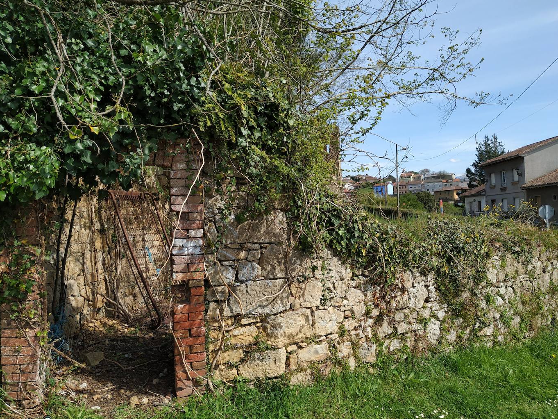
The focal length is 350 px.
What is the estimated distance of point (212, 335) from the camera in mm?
3566

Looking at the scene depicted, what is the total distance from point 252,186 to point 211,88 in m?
1.06

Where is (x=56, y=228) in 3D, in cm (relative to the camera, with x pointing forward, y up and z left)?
(380, -20, 242)

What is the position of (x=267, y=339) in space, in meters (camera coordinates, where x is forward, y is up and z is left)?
(3.75, -1.39, 0.13)

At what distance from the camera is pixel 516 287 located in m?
5.98

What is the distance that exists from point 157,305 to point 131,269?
1216 millimetres

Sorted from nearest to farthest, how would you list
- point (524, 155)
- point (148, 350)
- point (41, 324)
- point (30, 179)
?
point (30, 179), point (41, 324), point (148, 350), point (524, 155)

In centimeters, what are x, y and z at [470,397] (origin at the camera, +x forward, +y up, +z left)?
(401, -216, -219)

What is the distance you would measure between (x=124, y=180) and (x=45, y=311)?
1.66 m

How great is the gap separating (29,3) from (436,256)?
5.33 meters

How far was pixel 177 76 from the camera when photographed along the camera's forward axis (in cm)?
330

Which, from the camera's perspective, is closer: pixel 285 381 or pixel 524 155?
pixel 285 381

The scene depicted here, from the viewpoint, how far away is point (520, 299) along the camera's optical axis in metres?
6.01

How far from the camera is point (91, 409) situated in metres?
3.36

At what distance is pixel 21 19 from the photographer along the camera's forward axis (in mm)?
3003

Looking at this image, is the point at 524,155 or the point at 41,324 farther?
the point at 524,155

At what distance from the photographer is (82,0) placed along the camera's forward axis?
3176 millimetres

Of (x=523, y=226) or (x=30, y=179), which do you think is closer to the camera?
(x=30, y=179)

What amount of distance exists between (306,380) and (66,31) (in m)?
4.23

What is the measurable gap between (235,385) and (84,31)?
3.72m

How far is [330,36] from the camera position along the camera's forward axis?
4.36m

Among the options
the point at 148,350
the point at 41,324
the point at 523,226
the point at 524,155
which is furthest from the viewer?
the point at 524,155

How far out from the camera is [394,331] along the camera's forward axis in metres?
4.58
